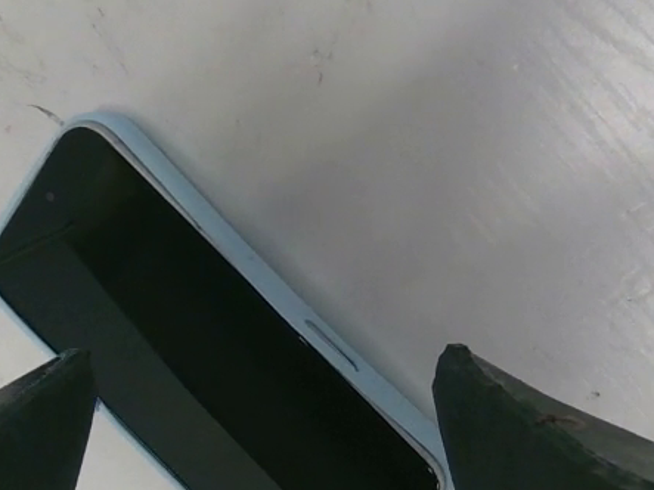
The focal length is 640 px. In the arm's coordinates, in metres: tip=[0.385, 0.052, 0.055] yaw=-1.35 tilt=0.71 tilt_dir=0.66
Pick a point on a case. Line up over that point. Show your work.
Case: at (328, 338)
Where the gripper would land: (316, 310)
Offset right in the image ≈ 0.004 m
Offset up in the image ≈ -0.008 m
Image right, in the arm's axes = (cos(yaw), sin(yaw)) = (cos(-1.35), sin(-1.35)) = (0.219, -0.976)
Image up, in the arm's axes = (-sin(yaw), cos(yaw)) = (0.976, 0.219)
Move = offset right × image right + offset up × image up = 0.004 × (0.219, -0.976) + (-0.008) × (0.976, 0.219) = (-0.007, -0.006) m
Target = tip + move = (0.385, 0.052) + (-0.007, -0.006) = (0.378, 0.046) m
Distance to move = √((-0.007)² + (-0.006)²) = 0.009 m
Lined up before moving (within 0.02 m)? 0.009 < 0.02, so yes
